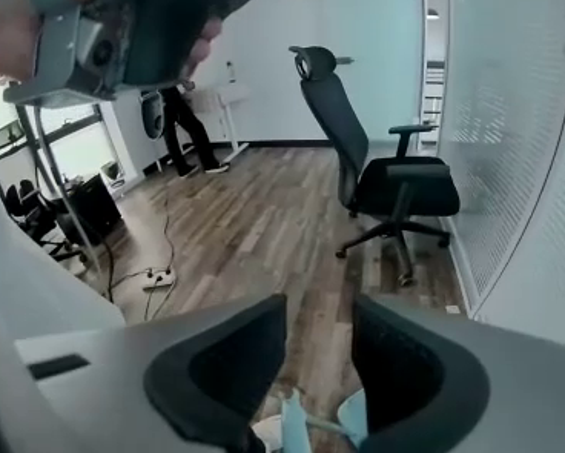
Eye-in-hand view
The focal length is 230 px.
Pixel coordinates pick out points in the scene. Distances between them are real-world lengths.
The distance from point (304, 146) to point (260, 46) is 1.37 meters.
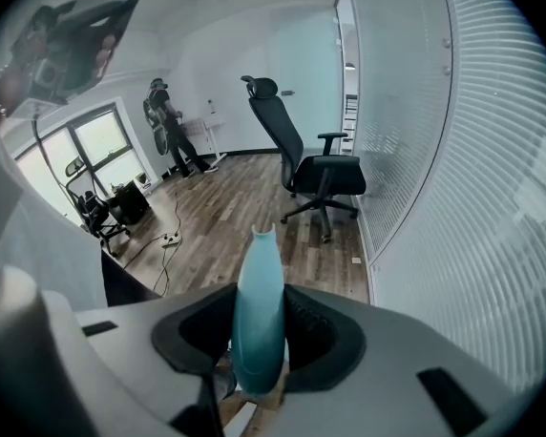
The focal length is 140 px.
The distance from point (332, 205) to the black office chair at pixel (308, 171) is 0.39 meters.
